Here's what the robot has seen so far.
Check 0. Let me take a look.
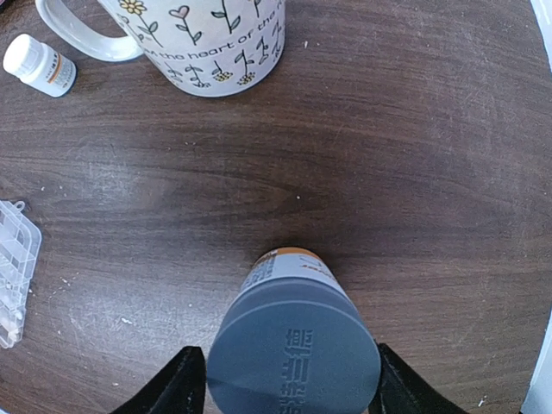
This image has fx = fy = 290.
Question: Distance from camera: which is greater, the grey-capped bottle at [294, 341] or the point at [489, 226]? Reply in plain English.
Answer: The point at [489, 226] is the more distant one.

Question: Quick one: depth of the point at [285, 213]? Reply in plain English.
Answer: Close to 18.1 cm.

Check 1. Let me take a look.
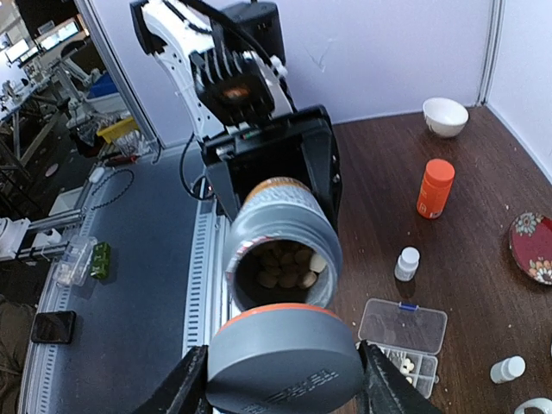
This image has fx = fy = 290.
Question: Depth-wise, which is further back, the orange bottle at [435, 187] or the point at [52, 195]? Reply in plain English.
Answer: The point at [52, 195] is farther.

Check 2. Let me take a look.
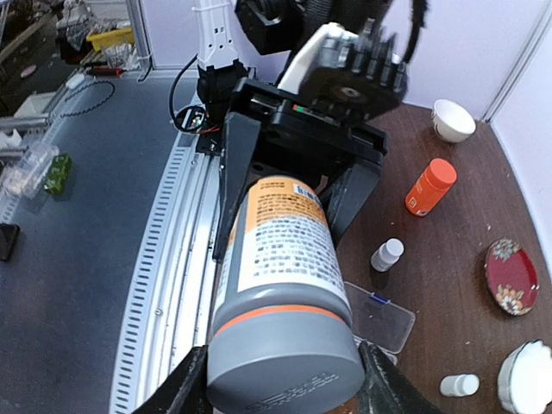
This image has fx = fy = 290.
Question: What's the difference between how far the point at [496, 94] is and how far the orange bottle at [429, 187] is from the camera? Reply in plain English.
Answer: Roughly 23.5 cm farther from the camera.

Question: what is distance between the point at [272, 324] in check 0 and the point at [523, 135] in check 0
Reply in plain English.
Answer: Around 25.0 cm, point to point.

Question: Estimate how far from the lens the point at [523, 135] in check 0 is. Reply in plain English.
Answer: It's 18.1 cm away.

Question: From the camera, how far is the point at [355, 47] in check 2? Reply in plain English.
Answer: I'd say 8.5 cm.

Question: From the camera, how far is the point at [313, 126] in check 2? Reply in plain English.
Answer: Around 15.9 cm.

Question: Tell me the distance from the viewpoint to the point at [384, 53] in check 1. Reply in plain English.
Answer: It's about 65.6 cm away.

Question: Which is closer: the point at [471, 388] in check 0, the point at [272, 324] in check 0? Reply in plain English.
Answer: The point at [272, 324] in check 0 sits closer.

